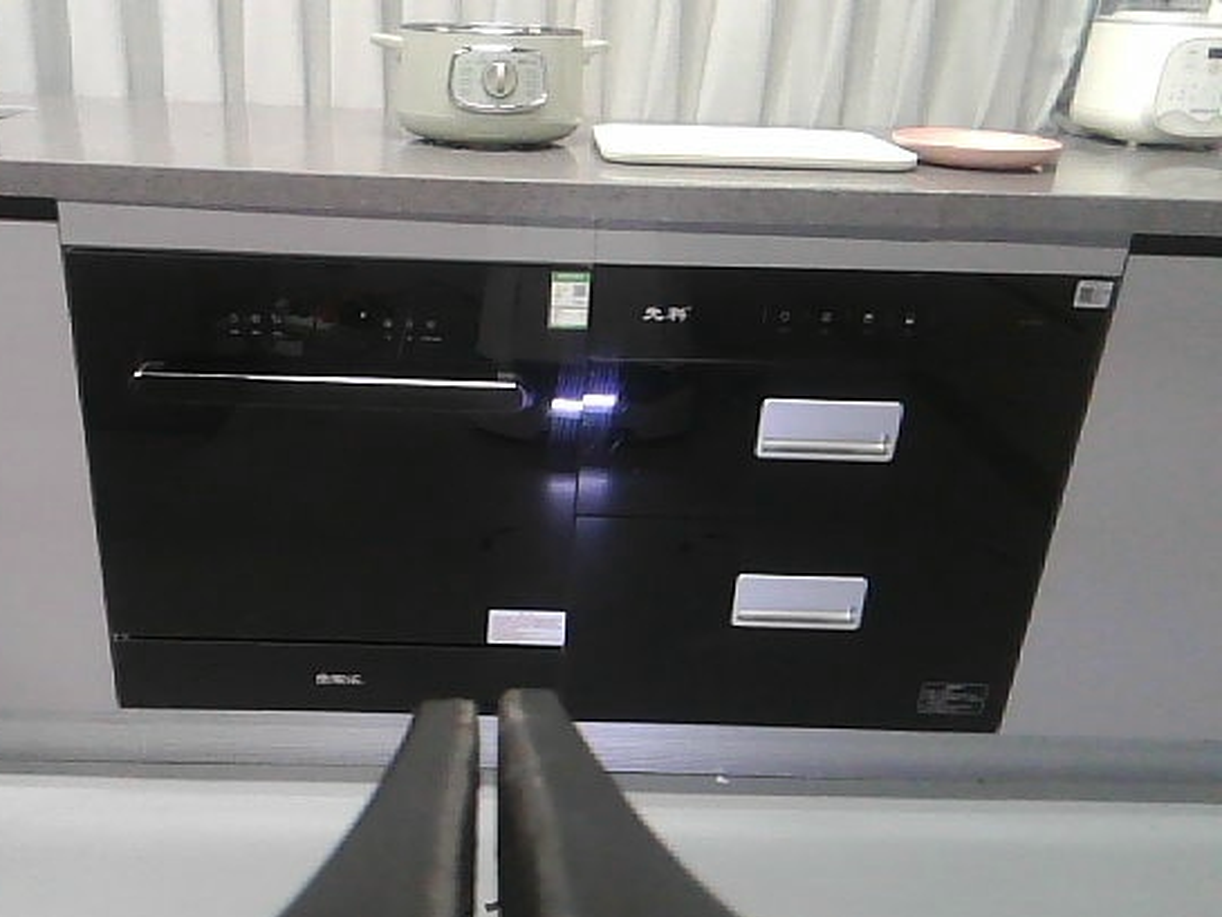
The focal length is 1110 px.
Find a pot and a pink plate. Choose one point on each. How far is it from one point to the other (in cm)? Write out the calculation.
Pot: at (483, 84), depth ≈ 131.9 cm
Pink plate: at (960, 146), depth ≈ 131.3 cm
Difference across the image ≈ 56.6 cm
Depth difference = 131.9 - 131.3 = 0.6 cm
Total distance = √(difference across the image² + depth difference²) = √(56.6² + 0.6²) = 56.6 cm
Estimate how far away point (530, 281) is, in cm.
124.2
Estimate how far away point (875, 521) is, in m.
1.372
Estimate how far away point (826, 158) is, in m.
1.311
